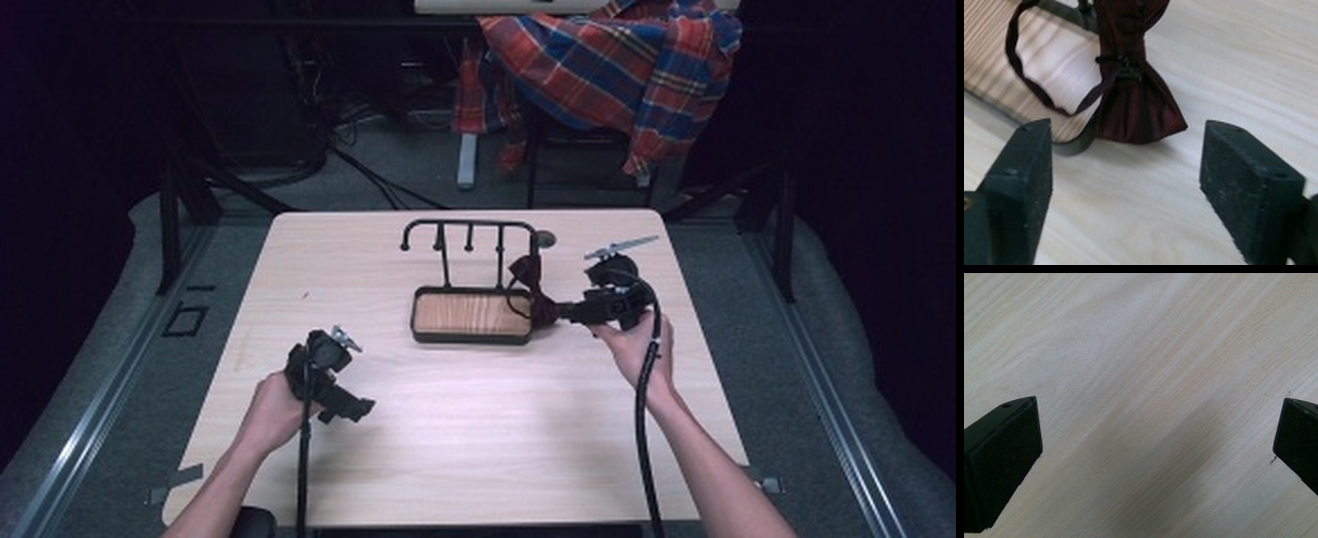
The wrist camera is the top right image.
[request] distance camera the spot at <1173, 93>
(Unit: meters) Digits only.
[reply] 0.25
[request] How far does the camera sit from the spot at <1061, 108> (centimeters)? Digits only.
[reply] 24
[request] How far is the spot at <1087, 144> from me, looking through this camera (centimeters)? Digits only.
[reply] 23
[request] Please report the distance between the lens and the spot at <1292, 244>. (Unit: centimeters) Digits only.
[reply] 8
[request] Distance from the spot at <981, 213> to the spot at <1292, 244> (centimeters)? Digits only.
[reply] 7
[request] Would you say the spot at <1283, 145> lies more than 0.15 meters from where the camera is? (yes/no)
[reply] yes
